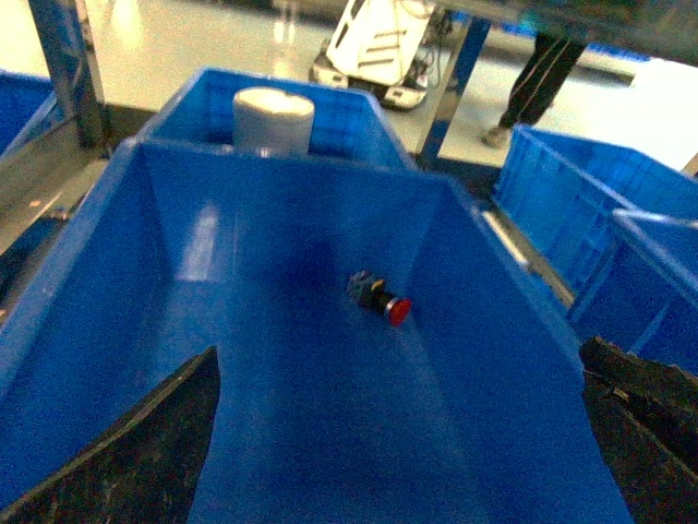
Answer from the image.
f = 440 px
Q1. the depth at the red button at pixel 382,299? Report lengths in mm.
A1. Approx. 542 millimeters

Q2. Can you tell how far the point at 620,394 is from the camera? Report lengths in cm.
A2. Approx. 8.6 centimeters

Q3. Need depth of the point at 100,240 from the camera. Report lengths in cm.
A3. Approx. 32.1 centimeters

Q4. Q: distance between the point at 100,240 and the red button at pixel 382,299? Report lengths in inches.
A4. Approx. 12.4 inches

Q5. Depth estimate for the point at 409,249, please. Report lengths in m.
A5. Approx. 0.545 meters

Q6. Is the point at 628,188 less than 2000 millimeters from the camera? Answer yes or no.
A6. Yes

